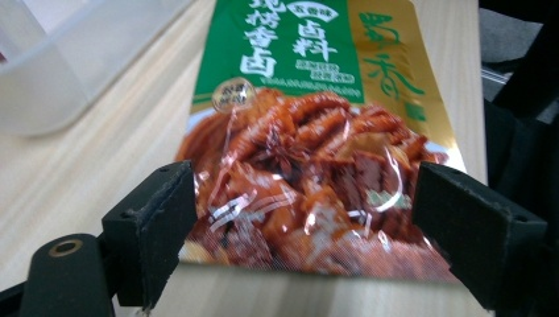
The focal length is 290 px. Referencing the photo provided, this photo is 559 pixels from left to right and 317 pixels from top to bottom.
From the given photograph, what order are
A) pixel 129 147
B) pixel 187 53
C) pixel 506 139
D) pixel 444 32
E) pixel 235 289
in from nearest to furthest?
pixel 235 289 → pixel 129 147 → pixel 187 53 → pixel 444 32 → pixel 506 139

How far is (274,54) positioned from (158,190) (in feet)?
0.458

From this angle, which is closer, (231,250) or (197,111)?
(231,250)

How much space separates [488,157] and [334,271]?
219mm

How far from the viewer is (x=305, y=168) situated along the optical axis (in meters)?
0.149

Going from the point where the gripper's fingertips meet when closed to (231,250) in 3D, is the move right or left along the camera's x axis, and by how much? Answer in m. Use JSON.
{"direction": "left", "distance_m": 0.032}

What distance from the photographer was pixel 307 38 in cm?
20.0

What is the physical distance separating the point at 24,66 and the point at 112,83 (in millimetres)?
63

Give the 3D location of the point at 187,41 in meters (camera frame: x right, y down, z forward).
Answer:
(-0.064, -0.082, 0.199)

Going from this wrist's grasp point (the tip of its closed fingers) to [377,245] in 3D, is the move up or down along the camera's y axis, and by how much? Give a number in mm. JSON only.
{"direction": "down", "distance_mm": 34}

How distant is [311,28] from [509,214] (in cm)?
18.3

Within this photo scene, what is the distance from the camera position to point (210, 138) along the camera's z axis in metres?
0.156

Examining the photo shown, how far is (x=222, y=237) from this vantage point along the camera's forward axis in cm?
13.3

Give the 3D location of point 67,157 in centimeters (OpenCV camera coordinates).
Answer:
(-11.0, -0.1, 14.7)

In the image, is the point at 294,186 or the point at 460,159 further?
the point at 460,159

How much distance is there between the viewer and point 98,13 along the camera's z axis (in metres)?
0.134

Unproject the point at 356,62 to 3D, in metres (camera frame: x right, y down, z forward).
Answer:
(0.052, -0.065, 0.192)

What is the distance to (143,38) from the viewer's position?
0.180 meters

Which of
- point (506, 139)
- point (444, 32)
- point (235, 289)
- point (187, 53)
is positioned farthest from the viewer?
point (506, 139)

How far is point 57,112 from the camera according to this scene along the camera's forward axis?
140mm

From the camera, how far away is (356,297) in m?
0.131

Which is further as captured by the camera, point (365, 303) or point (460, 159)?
point (460, 159)

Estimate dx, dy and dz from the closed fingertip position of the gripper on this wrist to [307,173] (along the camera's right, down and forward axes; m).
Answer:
(0.005, 0.000, 0.034)

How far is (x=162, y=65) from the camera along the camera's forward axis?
0.609 ft

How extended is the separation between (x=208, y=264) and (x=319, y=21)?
0.184 m

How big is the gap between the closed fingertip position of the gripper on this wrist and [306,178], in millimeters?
33

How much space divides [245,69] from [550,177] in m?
0.264
